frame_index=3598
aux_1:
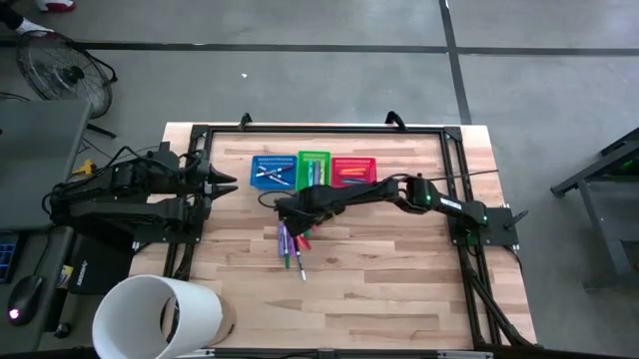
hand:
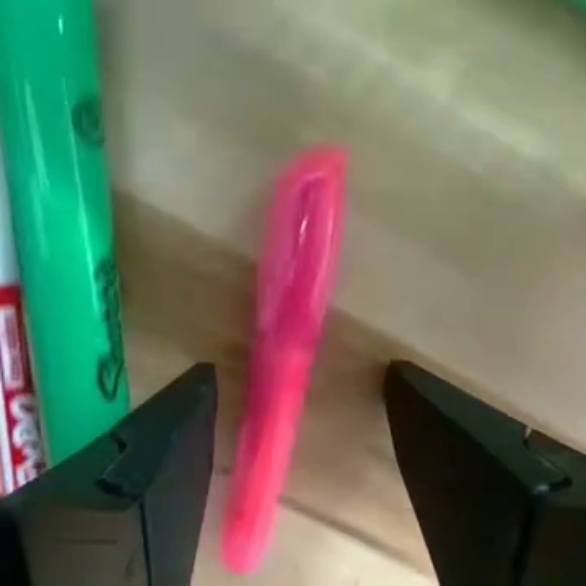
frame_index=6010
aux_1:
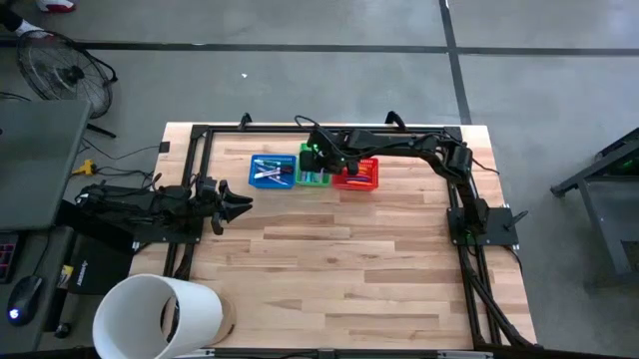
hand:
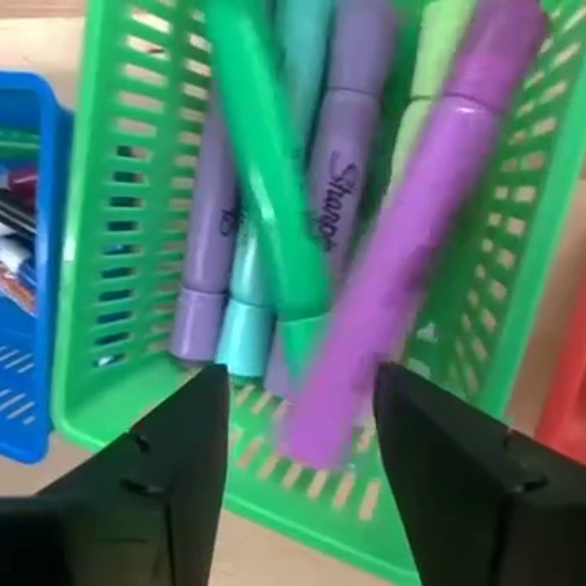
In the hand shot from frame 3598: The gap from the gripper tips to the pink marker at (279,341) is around 0.6 inches.
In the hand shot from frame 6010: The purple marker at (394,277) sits 5.0 inches from the camera.
